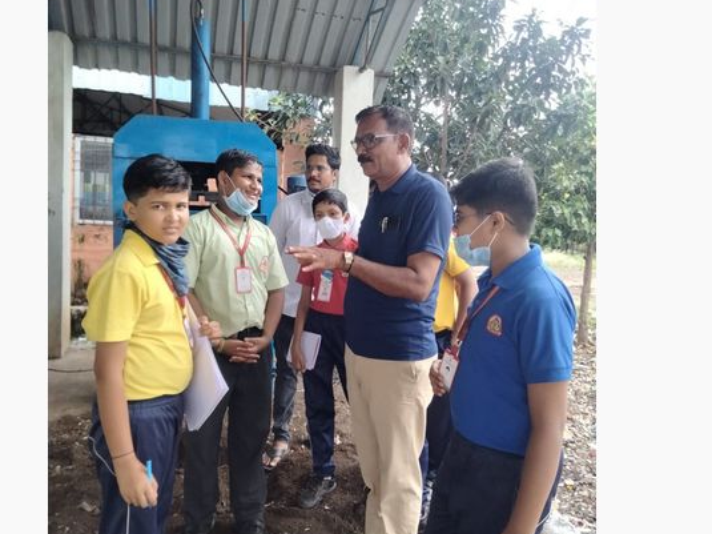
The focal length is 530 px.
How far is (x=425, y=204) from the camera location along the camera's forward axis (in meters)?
2.01

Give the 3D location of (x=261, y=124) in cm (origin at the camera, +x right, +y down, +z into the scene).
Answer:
(-144, -217, 801)

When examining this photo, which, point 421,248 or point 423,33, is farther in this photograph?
point 423,33

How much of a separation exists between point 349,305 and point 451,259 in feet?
2.77

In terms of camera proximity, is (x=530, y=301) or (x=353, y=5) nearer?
(x=530, y=301)

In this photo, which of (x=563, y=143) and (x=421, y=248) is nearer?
(x=421, y=248)

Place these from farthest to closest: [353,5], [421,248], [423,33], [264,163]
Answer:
[423,33], [353,5], [264,163], [421,248]

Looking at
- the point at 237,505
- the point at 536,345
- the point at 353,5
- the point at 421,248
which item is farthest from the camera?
the point at 353,5

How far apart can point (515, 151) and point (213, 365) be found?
5184mm

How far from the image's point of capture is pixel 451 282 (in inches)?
117

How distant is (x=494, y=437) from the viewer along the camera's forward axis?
148 centimetres

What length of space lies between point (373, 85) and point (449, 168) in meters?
1.36

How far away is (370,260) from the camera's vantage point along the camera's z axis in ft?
7.13

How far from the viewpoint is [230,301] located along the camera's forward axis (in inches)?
91.8

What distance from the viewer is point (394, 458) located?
2.11 meters

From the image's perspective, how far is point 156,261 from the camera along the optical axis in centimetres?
165

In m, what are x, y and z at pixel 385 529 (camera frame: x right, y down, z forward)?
(0.11, 1.04, 2.14)

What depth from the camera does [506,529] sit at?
139 centimetres

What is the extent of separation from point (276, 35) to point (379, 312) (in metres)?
3.95

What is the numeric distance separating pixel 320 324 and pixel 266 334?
2.21ft

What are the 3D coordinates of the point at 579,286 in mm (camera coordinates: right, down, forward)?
(4191, 373, 10297)

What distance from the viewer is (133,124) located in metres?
3.48

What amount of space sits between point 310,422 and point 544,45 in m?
4.76
